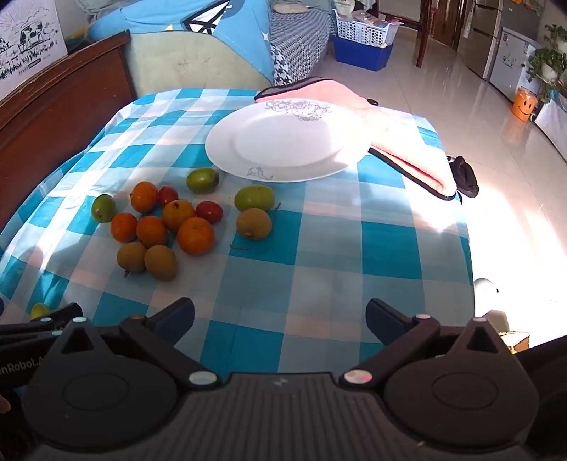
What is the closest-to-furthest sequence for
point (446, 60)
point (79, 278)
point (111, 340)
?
point (111, 340)
point (79, 278)
point (446, 60)

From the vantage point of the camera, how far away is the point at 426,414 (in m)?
0.039

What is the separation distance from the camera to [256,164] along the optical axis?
298 millimetres

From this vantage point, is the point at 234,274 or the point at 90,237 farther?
the point at 90,237

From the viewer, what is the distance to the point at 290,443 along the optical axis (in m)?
0.037

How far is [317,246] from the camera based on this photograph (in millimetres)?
241

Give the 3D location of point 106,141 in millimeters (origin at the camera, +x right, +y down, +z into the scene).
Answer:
(-324, -181, 392)

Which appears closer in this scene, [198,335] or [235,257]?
[198,335]

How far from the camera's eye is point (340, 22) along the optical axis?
4.238ft

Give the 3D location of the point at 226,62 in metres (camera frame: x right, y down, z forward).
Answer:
(-0.105, -0.345, 0.428)

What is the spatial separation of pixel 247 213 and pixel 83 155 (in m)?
0.375

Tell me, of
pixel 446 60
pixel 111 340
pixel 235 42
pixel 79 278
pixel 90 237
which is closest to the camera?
pixel 111 340

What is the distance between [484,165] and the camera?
0.862m

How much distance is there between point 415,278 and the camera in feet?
0.714

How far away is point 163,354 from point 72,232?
0.313 meters

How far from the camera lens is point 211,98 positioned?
46.3 centimetres

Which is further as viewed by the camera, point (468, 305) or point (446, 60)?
point (446, 60)

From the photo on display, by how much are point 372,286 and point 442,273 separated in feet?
0.257

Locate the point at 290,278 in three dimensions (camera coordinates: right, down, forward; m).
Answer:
(0.009, 0.034, 0.222)

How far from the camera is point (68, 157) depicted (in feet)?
1.072

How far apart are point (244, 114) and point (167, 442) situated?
408 mm

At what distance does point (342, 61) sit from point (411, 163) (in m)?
1.709

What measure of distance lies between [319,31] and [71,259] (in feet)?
4.353
